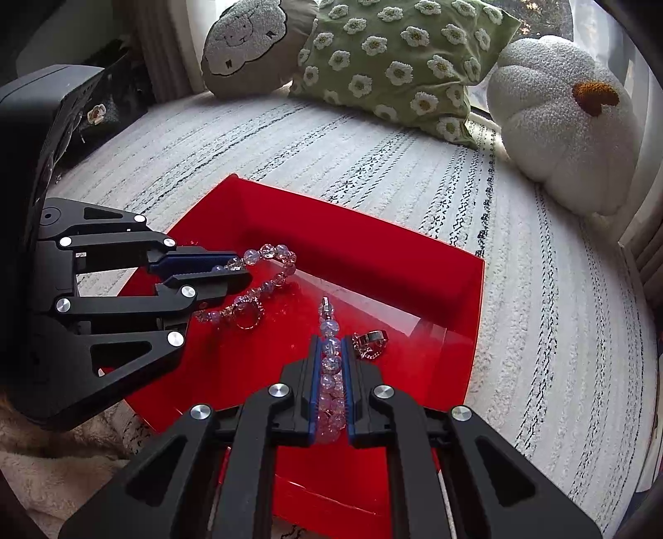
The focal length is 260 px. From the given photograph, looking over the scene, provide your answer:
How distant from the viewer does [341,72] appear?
356 mm

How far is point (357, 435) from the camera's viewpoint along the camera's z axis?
64mm

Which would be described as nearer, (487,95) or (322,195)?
(322,195)

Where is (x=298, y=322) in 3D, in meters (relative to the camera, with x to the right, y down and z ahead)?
(-0.022, 0.033, 0.180)

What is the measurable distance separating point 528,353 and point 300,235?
0.735 feet

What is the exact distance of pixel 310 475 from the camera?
0.121 metres

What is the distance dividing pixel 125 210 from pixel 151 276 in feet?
0.742

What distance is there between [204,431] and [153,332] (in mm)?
50

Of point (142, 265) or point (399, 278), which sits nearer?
point (142, 265)

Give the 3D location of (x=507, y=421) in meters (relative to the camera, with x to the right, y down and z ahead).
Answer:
(0.134, 0.110, 0.134)

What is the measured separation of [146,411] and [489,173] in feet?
1.562

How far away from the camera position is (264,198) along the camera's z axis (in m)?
0.196

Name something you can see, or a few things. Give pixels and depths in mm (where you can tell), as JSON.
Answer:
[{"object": "white pumpkin pillow", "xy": [568, 125]}, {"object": "sheep pillow", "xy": [245, 42]}, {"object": "green flower pillow", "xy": [398, 62], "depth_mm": 299}, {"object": "ring", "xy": [248, 315]}, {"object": "small metal clasp", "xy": [326, 305]}]

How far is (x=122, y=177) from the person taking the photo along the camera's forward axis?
32.3 centimetres

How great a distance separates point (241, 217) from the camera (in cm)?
21.7

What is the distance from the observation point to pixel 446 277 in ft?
0.557

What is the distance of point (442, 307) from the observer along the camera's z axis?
18.4 centimetres

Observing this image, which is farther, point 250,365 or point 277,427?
point 250,365
